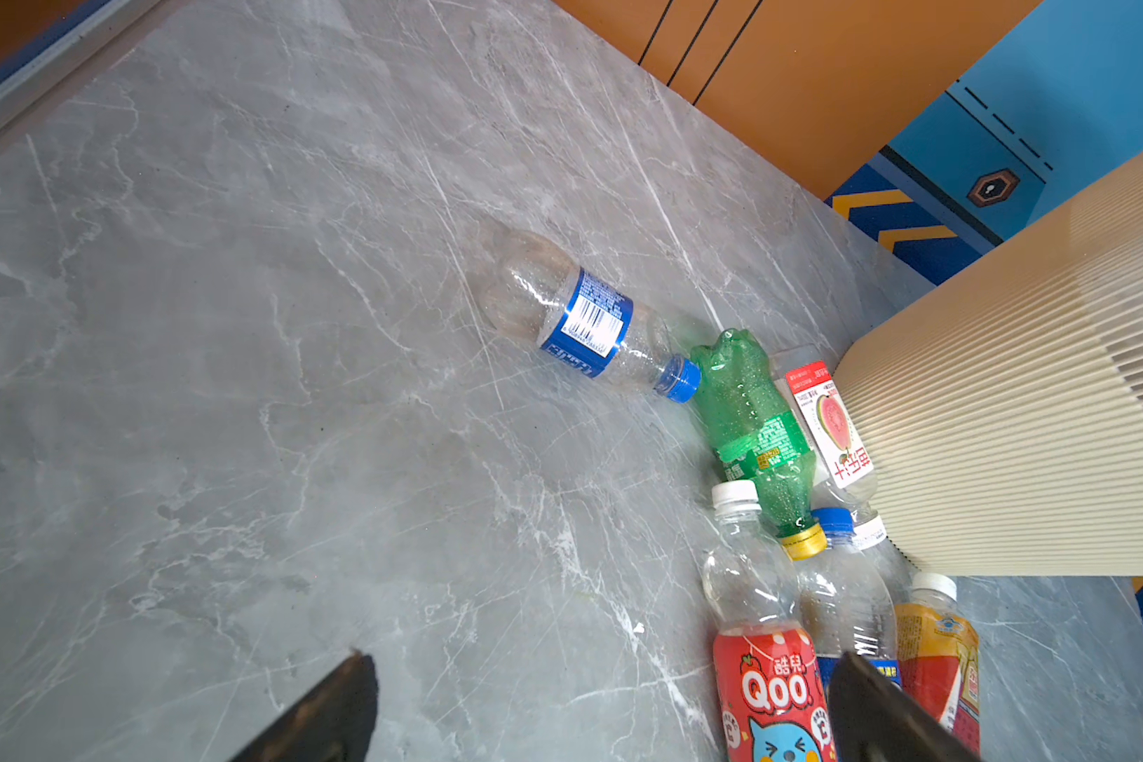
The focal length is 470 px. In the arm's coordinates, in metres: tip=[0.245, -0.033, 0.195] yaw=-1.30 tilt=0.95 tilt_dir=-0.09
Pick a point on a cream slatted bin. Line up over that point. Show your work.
Cream slatted bin: at (1073, 398)
Spot straight below the gripper: (445, 649)
Gap right in the image ≈ 0.315 m
Gap up in the image ≈ 0.123 m
Image right, in the arm's axes = (cos(yaw), sin(yaw)) = (cos(-1.30), sin(-1.30)) = (0.267, -0.964)
Image up, in the arm's axes = (-sin(yaw), cos(yaw)) = (0.964, 0.267)
Move = gap right * image right + gap up * image up = 0.315 * (0.267, -0.964) + 0.123 * (0.964, 0.267) = (0.203, -0.271) m
New position = tip + move = (0.245, -0.033) + (0.203, -0.271) = (0.448, -0.304) m
Length of the move = sqrt(0.203^2 + (-0.271)^2) = 0.339 m
Lined up before moving (within 0.02 m)? 0.339 >= 0.02, so no
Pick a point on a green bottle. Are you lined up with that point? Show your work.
Green bottle: at (755, 436)
Spot straight below the gripper: (445, 649)
Gap right in the image ≈ 0.184 m
Gap up in the image ≈ 0.122 m
Image right, in the arm's axes = (cos(yaw), sin(yaw)) = (cos(-1.30), sin(-1.30)) = (0.267, -0.964)
Image up, in the arm's axes = (-sin(yaw), cos(yaw)) = (0.964, 0.267)
Move = gap right * image right + gap up * image up = 0.184 * (0.267, -0.964) + 0.122 * (0.964, 0.267) = (0.167, -0.145) m
New position = tip + move = (0.245, -0.033) + (0.167, -0.145) = (0.412, -0.178) m
Length of the move = sqrt(0.167^2 + (-0.145)^2) = 0.221 m
Lined up (within 0.02 m)? 0.221 >= 0.02, so no
